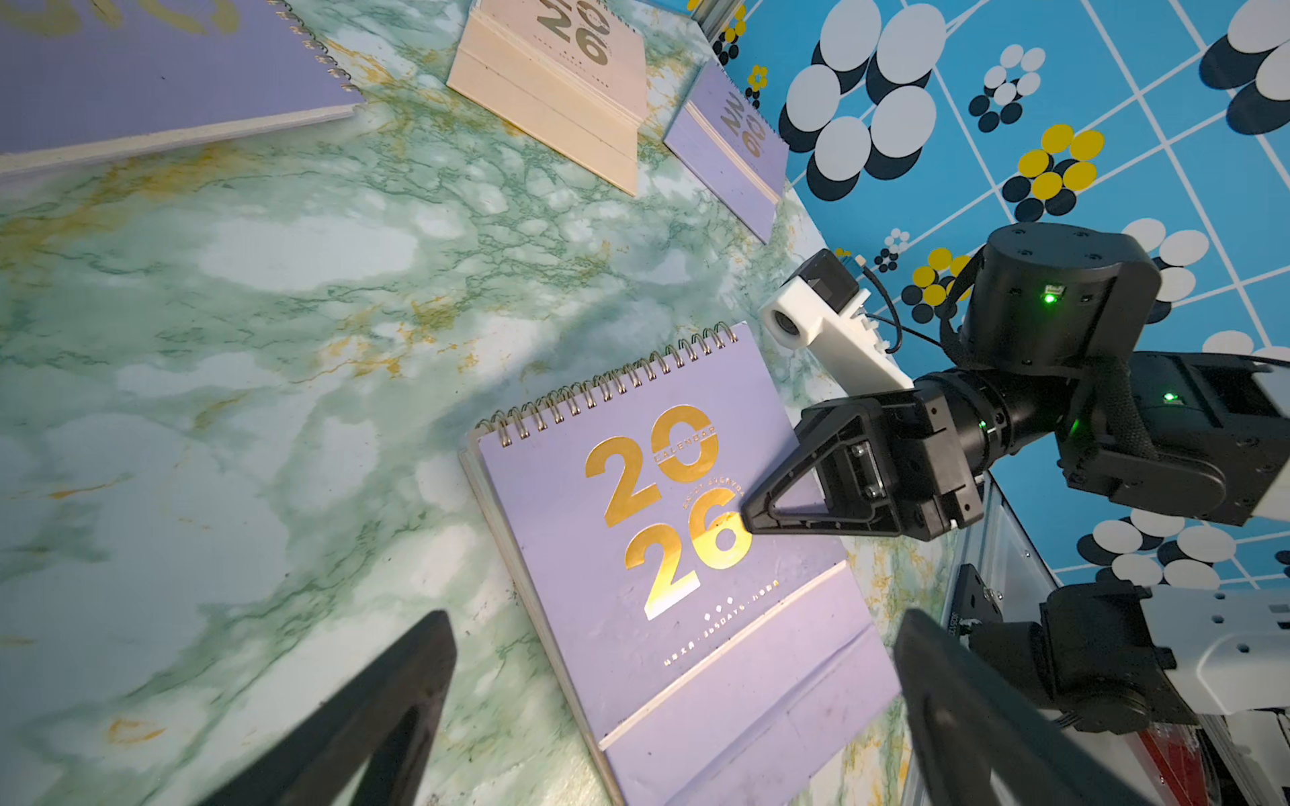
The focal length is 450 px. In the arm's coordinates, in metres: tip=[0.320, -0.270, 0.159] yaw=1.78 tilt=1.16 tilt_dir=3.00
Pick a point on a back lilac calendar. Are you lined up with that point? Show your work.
Back lilac calendar: at (714, 645)
Going straight down, the gripper lands at: (460, 661)
Offset right in the picture ≈ 0.108 m
Offset up in the picture ≈ 0.008 m
Picture right, in the arm's axes = (cos(yaw), sin(yaw)) = (cos(1.78), sin(1.78)) = (-0.208, 0.978)
Picture up, in the arm's axes = (-sin(yaw), cos(yaw)) = (-0.978, -0.208)
Move = offset right * picture right + offset up * picture up = 0.108 * (-0.208, 0.978) + 0.008 * (-0.978, -0.208) = (-0.030, 0.104) m
Target = tip + move = (0.320, -0.270) + (-0.030, 0.104) = (0.290, -0.166) m
Length of the move = sqrt((-0.030)^2 + 0.104^2) = 0.108 m
Lined up (within 0.02 m)? 0.108 >= 0.02, so no
